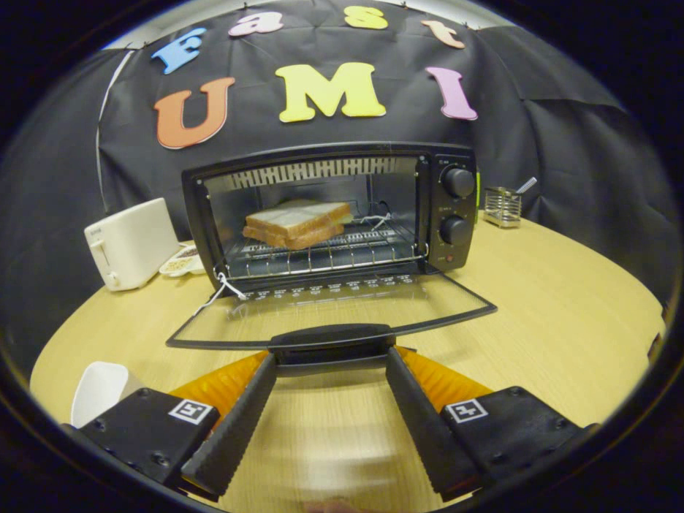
Who is nearer to the camera, the white toaster at (129,242) or the door handle at (330,337)? -> The door handle.
Where along the depth axis is the spot at pixel (292,363), counting from the camera? (in centimeters) -> 14 cm.
Where along the depth axis is the spot at pixel (215,395), counting from the camera? (in centimeters) -> 8 cm.
What's the distance from my viewpoint to the spot at pixel (168,123)? (in centimeters) -> 53 cm.
